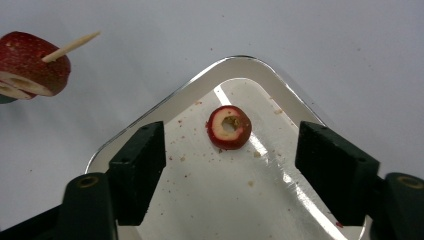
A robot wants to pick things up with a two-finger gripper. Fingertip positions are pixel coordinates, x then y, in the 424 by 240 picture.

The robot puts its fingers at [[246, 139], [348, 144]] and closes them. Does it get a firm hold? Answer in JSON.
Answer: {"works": false, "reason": "finger_hits_object"}

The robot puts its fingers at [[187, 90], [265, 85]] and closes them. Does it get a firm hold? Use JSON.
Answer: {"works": false, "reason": "misses"}

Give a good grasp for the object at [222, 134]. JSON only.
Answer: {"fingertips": [[194, 138], [266, 123]]}

